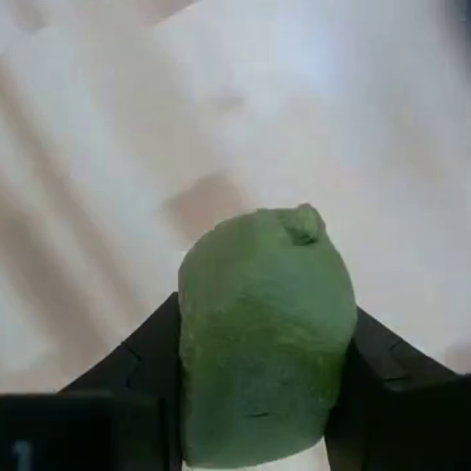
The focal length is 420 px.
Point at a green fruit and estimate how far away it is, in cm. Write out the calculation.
Location: (267, 305)
Edges: (180, 338), (352, 333)
Size in the image = √((352 − 180)² + (338 − 333)²) = 172 px
Real size ≈ 3.1 cm
Distance = focal length × real size / size in the image = 420 × 3.1 / 172 = 7.6 cm
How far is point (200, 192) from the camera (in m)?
0.214
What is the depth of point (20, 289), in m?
0.219
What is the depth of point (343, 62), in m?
0.205
